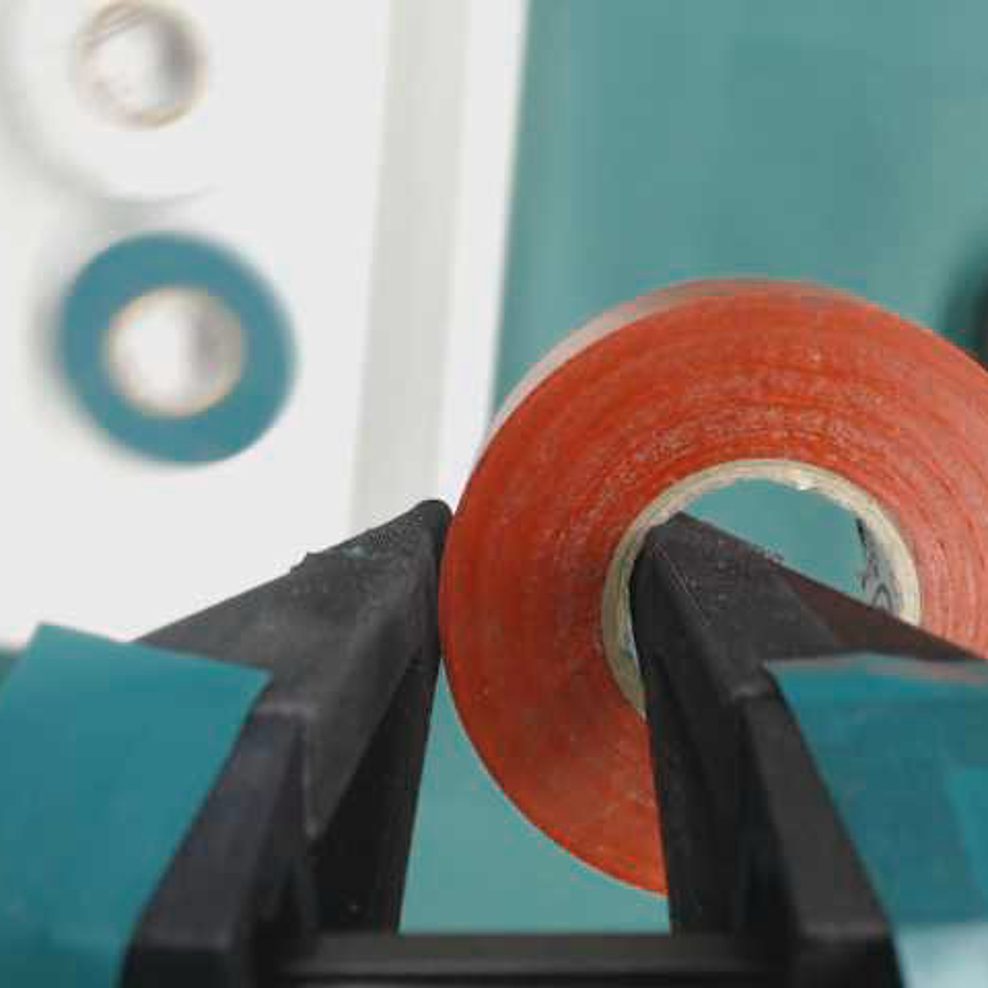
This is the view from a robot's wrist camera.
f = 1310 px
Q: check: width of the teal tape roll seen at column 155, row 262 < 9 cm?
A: Yes
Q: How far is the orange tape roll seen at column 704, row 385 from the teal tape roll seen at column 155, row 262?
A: Approximately 28.1 cm
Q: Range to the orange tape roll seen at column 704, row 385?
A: Approximately 13.9 cm
